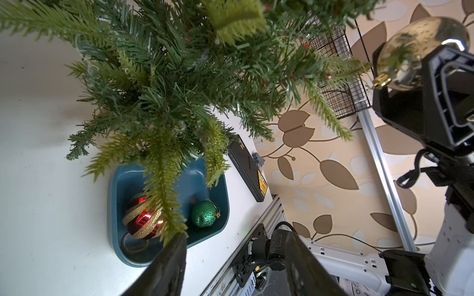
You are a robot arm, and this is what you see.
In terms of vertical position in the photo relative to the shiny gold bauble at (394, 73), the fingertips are further down.
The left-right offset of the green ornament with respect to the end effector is 2.7 inches left.
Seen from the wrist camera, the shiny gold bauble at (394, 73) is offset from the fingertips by 6.2 inches right.
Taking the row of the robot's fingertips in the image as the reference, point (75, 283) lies below it.
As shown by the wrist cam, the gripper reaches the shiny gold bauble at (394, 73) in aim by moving up.
